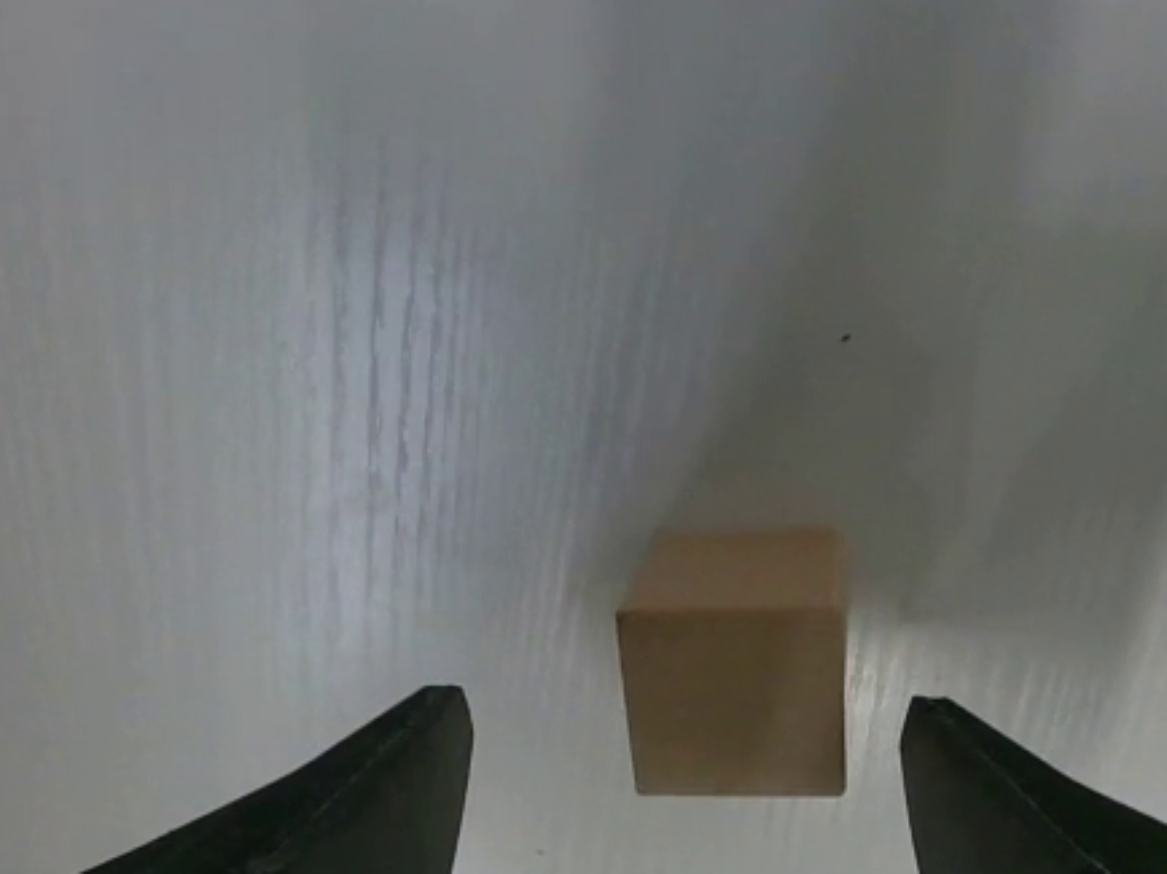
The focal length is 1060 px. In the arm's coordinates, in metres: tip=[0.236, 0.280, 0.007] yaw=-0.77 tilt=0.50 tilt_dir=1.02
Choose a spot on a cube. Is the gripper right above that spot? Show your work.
Cube: pixel (732, 622)
Going straight down, the gripper lands at: (674, 734)
Gap right in the image ≈ 0.009 m
Gap up in the image ≈ 0.020 m
Image right, in the arm's axes = (cos(yaw), sin(yaw)) = (cos(-0.77), sin(-0.77)) = (0.718, -0.696)
Image up, in the arm's axes = (-sin(yaw), cos(yaw)) = (0.696, 0.718)
Move = gap right · image right + gap up · image up = 0.009 · (0.718, -0.696) + 0.020 · (0.696, 0.718) = (0.020, 0.008) m
Target = tip + move = (0.236, 0.280) + (0.020, 0.008) = (0.256, 0.288) m
Distance to move = √(0.020² + 0.008²) = 0.022 m
Lined up (within 0.02 m)? 0.022 ≥ 0.02, so no
